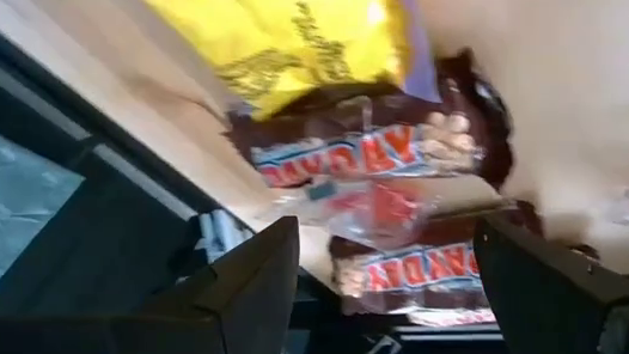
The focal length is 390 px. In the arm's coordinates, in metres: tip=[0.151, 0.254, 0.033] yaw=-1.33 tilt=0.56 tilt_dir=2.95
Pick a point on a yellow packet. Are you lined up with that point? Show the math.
Yellow packet: at (298, 17)
Spot straight below the gripper: (414, 139)
Error right in the image ≈ -0.030 m
Error up in the image ≈ 0.050 m
Image right, in the arm's axes = (cos(yaw), sin(yaw)) = (cos(-1.33), sin(-1.33)) = (0.238, -0.971)
Image up, in the arm's axes = (-sin(yaw), cos(yaw)) = (0.971, 0.238)
Move = error right · image right + error up · image up = -0.030 · (0.238, -0.971) + 0.050 · (0.971, 0.238) = (0.041, 0.041) m
New position = tip + move = (0.151, 0.254) + (0.041, 0.041) = (0.192, 0.295) m
Distance to move = √(0.041² + 0.041²) = 0.058 m
Lined up (within 0.02 m)? 0.058 ≥ 0.02, so no
